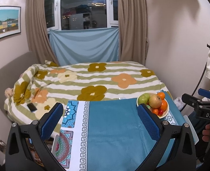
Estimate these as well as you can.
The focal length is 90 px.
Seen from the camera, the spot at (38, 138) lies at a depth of 0.05 meters.
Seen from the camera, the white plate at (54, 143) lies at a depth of 0.25 meters.
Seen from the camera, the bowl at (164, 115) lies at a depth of 0.35 meters.
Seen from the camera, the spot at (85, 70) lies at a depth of 1.22 meters.
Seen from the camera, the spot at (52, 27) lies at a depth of 1.13 meters.
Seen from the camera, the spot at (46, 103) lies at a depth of 0.69 meters.
